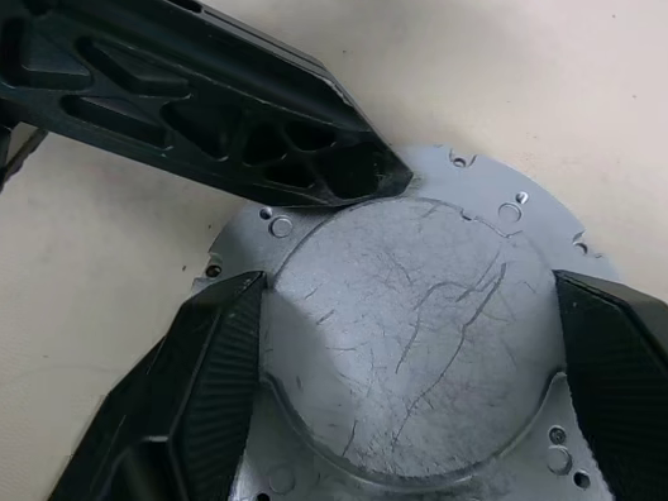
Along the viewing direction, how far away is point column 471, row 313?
It's 0.094m away.
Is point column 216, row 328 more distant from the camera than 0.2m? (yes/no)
No.
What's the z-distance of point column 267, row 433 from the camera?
It's roughly 0.090m from the lens.
